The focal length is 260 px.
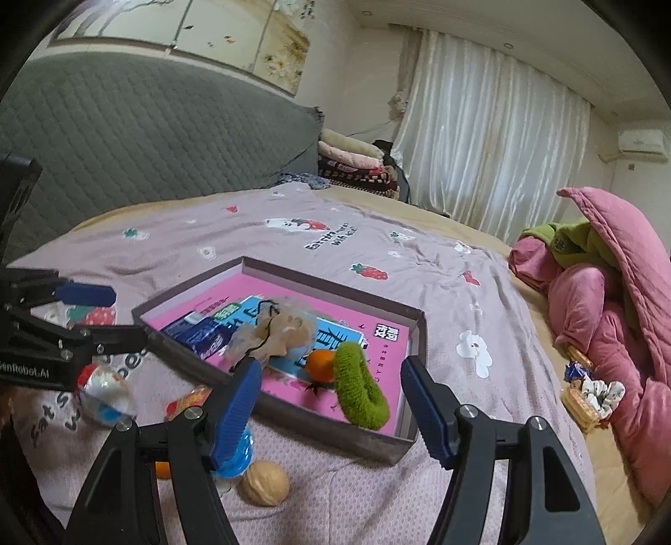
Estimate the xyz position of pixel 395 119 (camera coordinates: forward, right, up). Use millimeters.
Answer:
(2267, 678, 1889)

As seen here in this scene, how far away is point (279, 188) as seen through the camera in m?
0.992

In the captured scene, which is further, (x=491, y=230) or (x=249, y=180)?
(x=491, y=230)

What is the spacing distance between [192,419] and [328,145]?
6.783 ft

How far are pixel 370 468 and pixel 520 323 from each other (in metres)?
0.425

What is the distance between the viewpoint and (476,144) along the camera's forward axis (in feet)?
6.786

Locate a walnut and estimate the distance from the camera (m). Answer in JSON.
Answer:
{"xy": [264, 482], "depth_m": 0.129}

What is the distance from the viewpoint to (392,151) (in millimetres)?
2362

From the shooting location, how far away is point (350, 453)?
179 mm

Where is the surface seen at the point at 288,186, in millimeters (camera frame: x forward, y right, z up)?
(1031, -190, 459)

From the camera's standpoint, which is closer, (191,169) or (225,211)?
(225,211)

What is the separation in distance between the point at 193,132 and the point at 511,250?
1302 millimetres

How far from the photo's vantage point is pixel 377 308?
1.221 ft

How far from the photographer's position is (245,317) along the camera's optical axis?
310 mm

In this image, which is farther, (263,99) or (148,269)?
(263,99)

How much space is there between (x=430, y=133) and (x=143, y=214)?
2.667m

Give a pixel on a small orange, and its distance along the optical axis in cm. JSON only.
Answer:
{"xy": [321, 365], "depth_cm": 22.7}

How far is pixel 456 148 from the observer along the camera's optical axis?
2173mm

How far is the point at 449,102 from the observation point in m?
1.950
